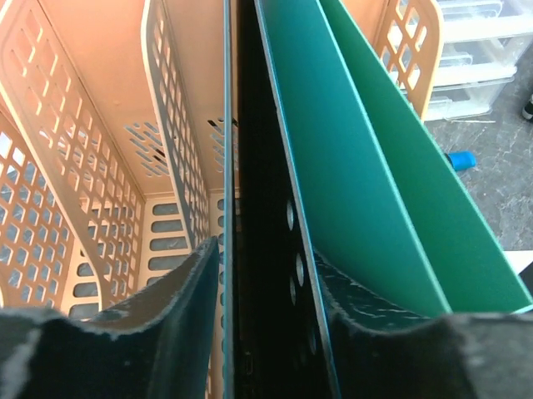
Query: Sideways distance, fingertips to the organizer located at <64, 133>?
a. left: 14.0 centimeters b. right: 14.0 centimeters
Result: a.
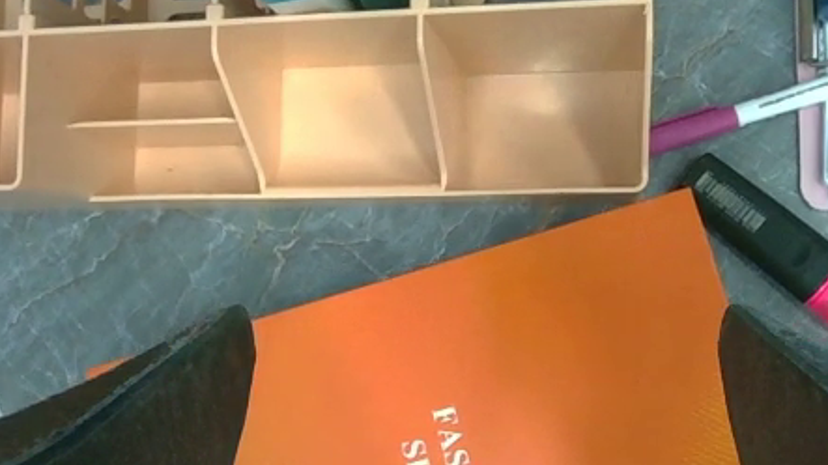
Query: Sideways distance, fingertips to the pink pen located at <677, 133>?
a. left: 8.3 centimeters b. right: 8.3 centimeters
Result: b.
